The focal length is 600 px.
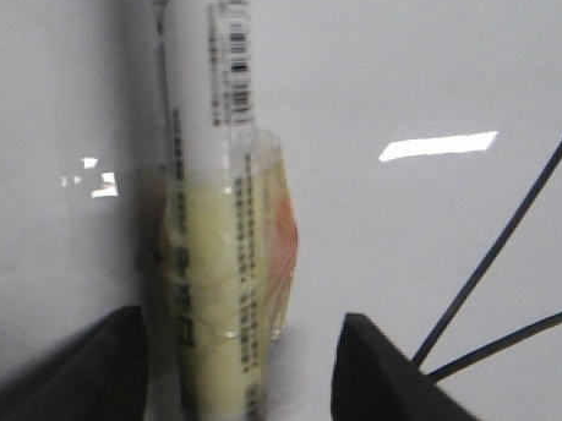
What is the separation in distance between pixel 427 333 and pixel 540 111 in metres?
0.067

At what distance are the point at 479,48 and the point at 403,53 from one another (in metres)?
0.023

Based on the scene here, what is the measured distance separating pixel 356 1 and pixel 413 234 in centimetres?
6.0

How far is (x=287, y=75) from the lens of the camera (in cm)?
13.0

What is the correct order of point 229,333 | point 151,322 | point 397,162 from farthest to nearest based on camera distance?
1. point 397,162
2. point 151,322
3. point 229,333

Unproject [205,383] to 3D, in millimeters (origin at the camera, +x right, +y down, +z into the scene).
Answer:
(-14, 31, 110)

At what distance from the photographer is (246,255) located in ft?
0.341

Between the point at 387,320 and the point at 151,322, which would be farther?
the point at 387,320

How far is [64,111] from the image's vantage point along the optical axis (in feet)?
0.359

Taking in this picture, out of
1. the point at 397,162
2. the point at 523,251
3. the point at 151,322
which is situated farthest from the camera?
the point at 523,251

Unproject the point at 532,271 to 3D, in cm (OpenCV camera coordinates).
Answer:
(7.2, 1.7, 18.1)

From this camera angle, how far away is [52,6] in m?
0.104

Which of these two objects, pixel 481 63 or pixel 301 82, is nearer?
pixel 301 82

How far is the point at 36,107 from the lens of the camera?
107 millimetres

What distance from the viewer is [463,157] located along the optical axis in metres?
0.159

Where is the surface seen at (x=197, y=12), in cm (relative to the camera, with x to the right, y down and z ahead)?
(-1.3, -3.1, 9.3)

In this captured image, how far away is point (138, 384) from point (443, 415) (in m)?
0.062

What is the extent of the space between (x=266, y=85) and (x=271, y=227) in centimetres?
3.1

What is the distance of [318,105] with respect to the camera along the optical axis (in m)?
0.135

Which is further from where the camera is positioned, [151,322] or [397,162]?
[397,162]

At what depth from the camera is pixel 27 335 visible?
117 mm

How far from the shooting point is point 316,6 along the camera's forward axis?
0.424ft

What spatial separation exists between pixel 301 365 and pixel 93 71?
0.279 ft
